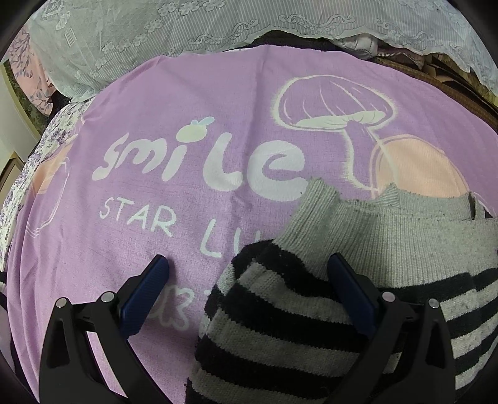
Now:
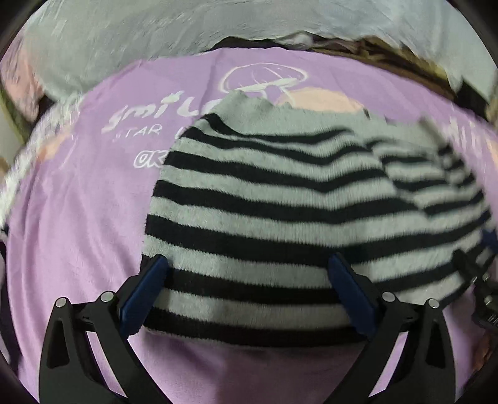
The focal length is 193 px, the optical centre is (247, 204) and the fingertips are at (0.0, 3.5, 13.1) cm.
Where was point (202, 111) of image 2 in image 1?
[249, 172]
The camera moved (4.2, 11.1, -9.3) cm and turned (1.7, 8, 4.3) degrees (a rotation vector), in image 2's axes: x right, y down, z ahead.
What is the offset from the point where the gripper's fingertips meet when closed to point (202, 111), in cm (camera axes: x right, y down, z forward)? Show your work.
Same point in image 1: (249, 172)
Lens distortion: too large to triangulate
Depth ≈ 24.5 cm
Right of the camera ≈ -6.4 cm
Down from the camera ≈ -13.2 cm
From the fingertips = (right, down, depth) - fingertips = (-6.4, -13.2, 24.5) - (0.0, 3.5, 13.1) = (-6.4, -16.7, 11.4) cm
If I closed now, would that point be between the fingertips? no
